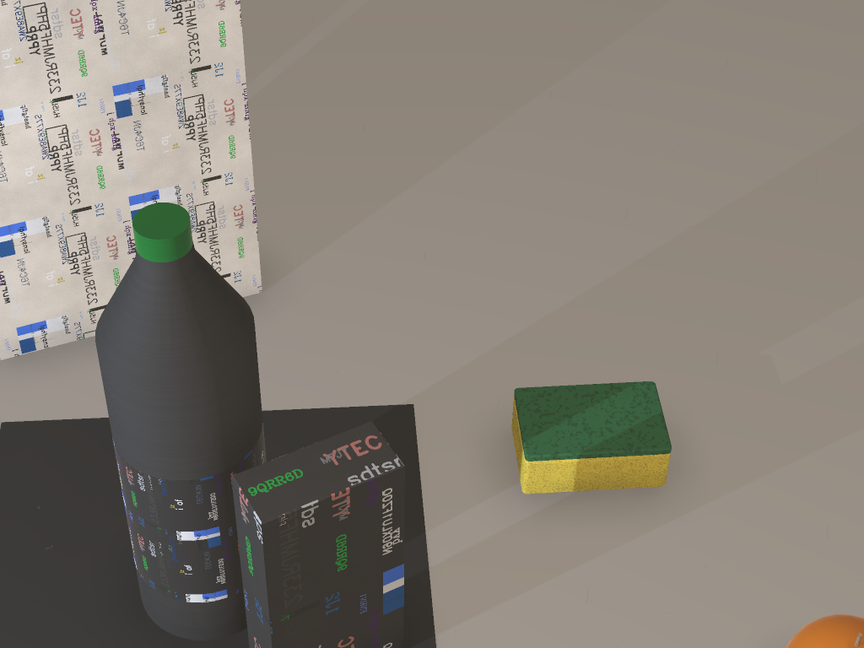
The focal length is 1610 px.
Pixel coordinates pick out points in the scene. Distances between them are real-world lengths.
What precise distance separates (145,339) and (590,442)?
361mm

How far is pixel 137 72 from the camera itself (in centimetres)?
108.4

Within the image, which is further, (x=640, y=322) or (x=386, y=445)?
(x=640, y=322)

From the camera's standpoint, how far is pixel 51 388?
1184 millimetres

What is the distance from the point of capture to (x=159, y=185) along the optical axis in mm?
1153

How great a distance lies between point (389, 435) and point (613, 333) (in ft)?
0.660

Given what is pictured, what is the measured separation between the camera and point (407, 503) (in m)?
1.110

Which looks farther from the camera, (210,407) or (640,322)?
(640,322)

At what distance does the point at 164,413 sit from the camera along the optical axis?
34.62 inches

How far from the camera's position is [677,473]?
113.4cm

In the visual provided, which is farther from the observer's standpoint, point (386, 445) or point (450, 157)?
point (450, 157)

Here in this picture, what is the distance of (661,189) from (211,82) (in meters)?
0.430

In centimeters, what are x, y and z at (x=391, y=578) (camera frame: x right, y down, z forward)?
(-2.4, 15.2, 96.4)

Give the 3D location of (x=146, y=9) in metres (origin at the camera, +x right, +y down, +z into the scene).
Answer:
(-0.187, -0.205, 1.054)

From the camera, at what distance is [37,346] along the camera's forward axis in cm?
120.8

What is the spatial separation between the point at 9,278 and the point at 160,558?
0.942 ft

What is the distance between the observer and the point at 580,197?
1.353 meters

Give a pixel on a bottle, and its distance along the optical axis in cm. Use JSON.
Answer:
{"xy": [181, 423], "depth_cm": 88.5}
